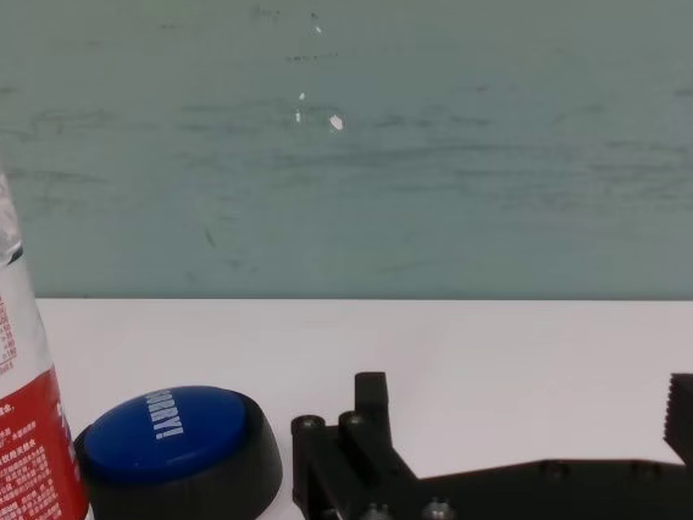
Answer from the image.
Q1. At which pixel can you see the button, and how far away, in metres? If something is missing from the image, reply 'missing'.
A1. 173,447, 0.28 meters

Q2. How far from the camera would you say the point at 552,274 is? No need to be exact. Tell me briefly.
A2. Around 0.48 meters.

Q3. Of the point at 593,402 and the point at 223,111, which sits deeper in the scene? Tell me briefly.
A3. The point at 223,111 is deeper.

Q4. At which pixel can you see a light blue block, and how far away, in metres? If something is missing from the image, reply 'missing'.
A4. missing

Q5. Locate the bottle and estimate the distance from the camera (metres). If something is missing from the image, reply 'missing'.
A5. 3,442, 0.21 meters

